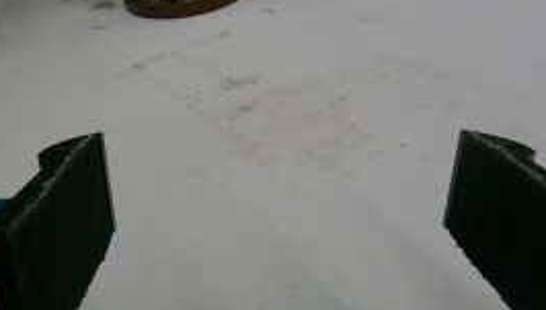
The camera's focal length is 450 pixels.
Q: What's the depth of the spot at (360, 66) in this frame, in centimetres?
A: 26.8 cm
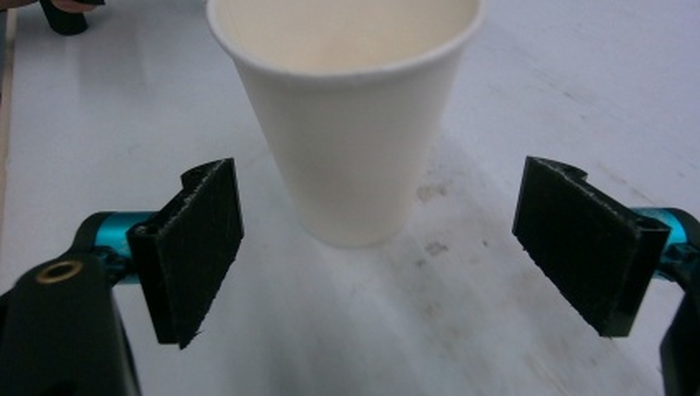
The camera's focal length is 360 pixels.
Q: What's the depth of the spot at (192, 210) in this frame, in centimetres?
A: 7.9 cm
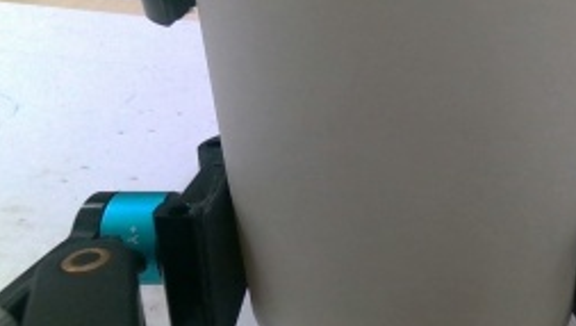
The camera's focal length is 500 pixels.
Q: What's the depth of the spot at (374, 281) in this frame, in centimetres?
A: 6.7 cm
